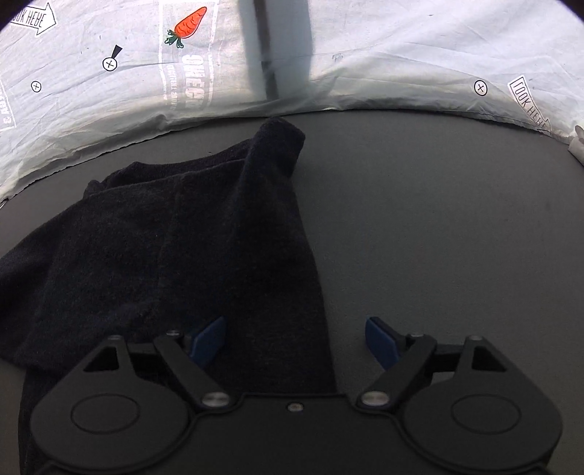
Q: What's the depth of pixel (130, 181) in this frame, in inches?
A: 9 inches.
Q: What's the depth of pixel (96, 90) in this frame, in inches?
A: 11 inches.
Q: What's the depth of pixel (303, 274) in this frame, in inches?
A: 6 inches.
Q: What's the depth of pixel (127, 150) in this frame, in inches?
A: 13 inches.
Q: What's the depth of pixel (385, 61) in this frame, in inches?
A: 11 inches.
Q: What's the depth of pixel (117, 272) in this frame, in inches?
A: 6 inches.
